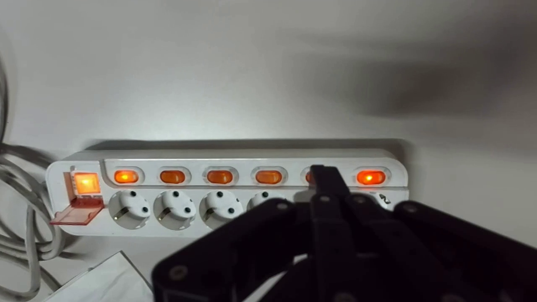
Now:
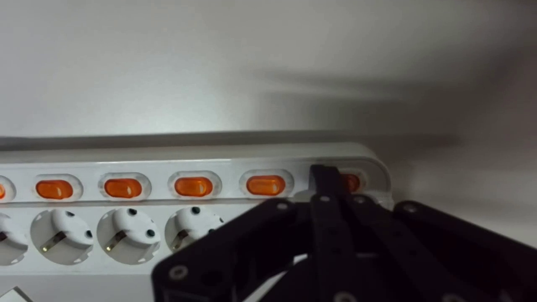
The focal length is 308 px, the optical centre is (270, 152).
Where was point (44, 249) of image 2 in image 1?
[159, 219]
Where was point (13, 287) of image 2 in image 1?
[119, 251]
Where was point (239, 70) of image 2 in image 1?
[299, 96]
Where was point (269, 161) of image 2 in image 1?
[322, 160]
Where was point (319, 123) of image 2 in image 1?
[354, 134]
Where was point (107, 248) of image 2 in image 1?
[204, 219]
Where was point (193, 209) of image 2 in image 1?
[263, 193]
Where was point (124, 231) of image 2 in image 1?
[212, 209]
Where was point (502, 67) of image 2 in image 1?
[490, 96]
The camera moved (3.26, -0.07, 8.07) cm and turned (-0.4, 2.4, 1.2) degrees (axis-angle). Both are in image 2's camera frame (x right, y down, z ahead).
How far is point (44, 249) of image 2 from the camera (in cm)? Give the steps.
Match in image 1: (159, 219)
Lens distortion: small
Corrected for the turn = (159, 219) rotated by (0.4, -2.4, -1.2) degrees = (146, 220)
Disparity in x = 146 - 44 = 102 px
Pixels from centre = 146 - 270 = -124 px
Depth = (focal length * move right - pixels from centre * move ahead) / disparity = (308 * 3.26 - (-124) * 8.07) / 102 = (1004.08 - (-1000.68)) / 102 = 2004.76 / 102 = 19.7 cm
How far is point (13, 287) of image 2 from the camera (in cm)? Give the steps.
Match in image 1: (119, 251)
Lens distortion: small
Corrected for the turn = (119, 251) rotated by (0.4, -2.4, -1.2) degrees = (105, 254)
Disparity in x = 105 - 13 = 92 px
Pixels from centre = 105 - 270 = -165 px
Depth = (focal length * move right - pixels from centre * move ahead) / disparity = (308 * 3.26 - (-165) * 8.07) / 92 = (1004.08 - (-1331.55)) / 92 = 2335.63 / 92 = 25.4 cm
